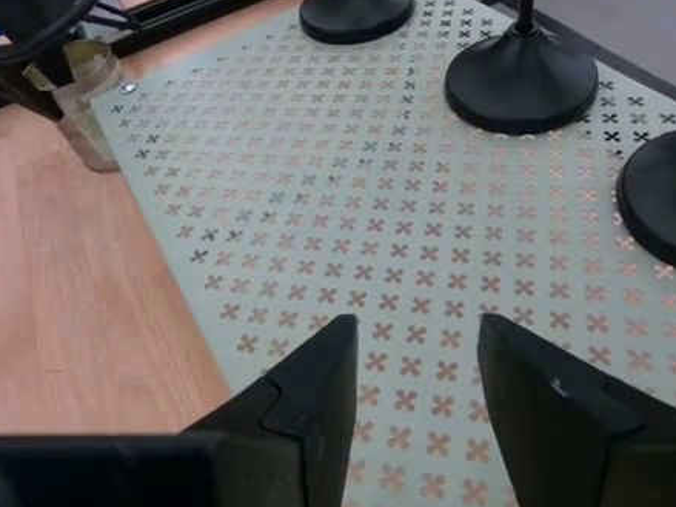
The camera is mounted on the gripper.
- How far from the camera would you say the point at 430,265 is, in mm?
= 190
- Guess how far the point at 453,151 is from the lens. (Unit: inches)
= 8.6
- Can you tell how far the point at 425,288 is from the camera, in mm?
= 185
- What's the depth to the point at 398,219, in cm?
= 20.4
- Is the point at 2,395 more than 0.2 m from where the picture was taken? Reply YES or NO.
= YES.
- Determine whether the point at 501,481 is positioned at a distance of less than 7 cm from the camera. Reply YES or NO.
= NO.
